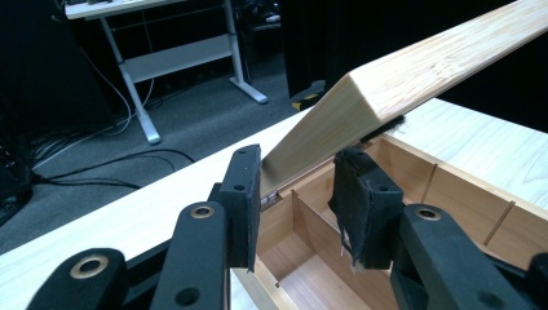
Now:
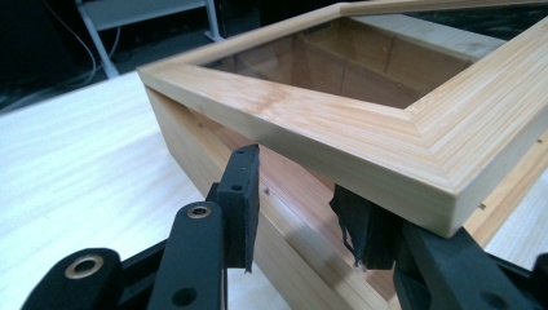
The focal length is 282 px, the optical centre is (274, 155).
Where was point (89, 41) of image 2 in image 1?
[126, 94]
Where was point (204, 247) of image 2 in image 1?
on the gripper
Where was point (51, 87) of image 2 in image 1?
[90, 135]
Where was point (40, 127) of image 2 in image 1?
[114, 233]
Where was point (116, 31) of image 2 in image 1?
[151, 82]
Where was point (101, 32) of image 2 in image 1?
[137, 84]
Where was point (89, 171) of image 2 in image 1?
hidden
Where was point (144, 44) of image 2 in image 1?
[174, 91]
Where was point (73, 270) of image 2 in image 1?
on the gripper
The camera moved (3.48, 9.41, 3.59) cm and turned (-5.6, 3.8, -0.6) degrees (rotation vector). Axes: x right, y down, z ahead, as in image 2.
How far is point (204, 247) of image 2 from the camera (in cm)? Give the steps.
Match in image 1: it moves with the camera, so can't triangulate
Estimated depth: about 6.0 cm
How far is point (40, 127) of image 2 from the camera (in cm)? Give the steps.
Match in image 1: (114, 233)
Lens distortion: small
With the camera's turn undone = (114, 233) rotated by (5.6, -3.8, 0.6) degrees = (92, 205)
Disparity in y = 205 - 127 = 78 px
Pixels from centre = 205 - 155 = 50 px
Depth = (focal length * move down - pixels from centre * move ahead) / disparity = (282 * 9.41 - 50 * 3.59) / 78 = (2653.62 - 179.5) / 78 = 2474.12 / 78 = 31.7 cm
